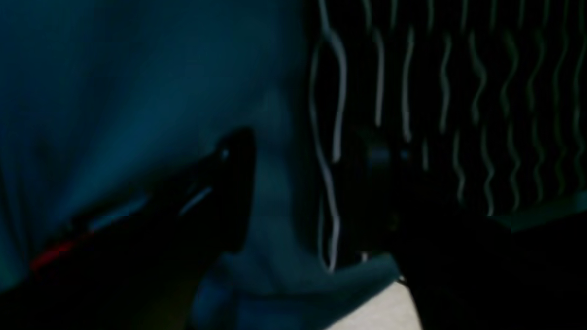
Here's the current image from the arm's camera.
Q1. I'm trying to figure out how much farther back point (580, 140) is than point (109, 131). Any idea? Tell me briefly.
A1. 0.11 m behind.

Q2. At what distance from the camera does point (581, 14) appear? Tell me briefly.
A2. About 0.22 m.

Q3. Camera-to-point (113, 108) range? Answer in a sentence.
A3. I'd estimate 0.13 m.

Q4. Need the closer of point (136, 194) and point (310, 133) to the camera. Answer in a sentence.
A4. That's point (136, 194).

Q5. How far away from the viewer does point (121, 13) sit? Tell me briefly.
A5. Roughly 0.13 m.

Q6. How far is point (136, 194) from point (310, 133)? Answer in a sentence.
A6. It's about 0.09 m.

Q7. Taking depth into account, what's the distance between point (109, 131) and point (121, 13)? Answer in a sentence.
A7. I get 0.05 m.

Q8. How far off is point (580, 140) from point (581, 14)? Tell me briefly.
A8. About 0.10 m apart.

